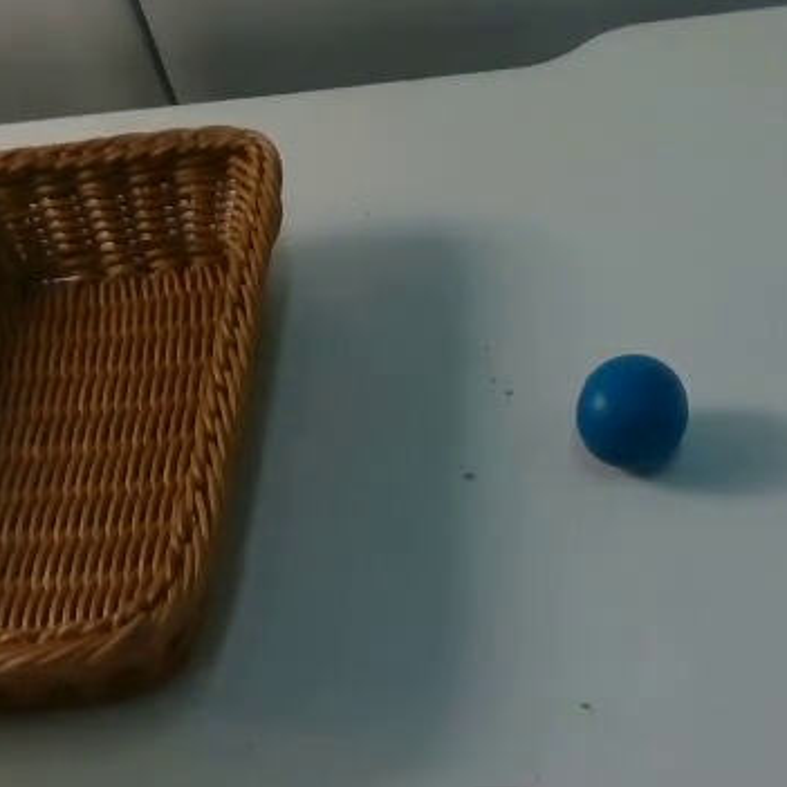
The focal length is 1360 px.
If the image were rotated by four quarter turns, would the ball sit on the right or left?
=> right
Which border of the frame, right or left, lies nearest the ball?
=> right
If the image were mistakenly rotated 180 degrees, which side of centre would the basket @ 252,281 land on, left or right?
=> right
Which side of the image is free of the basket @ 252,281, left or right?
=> right
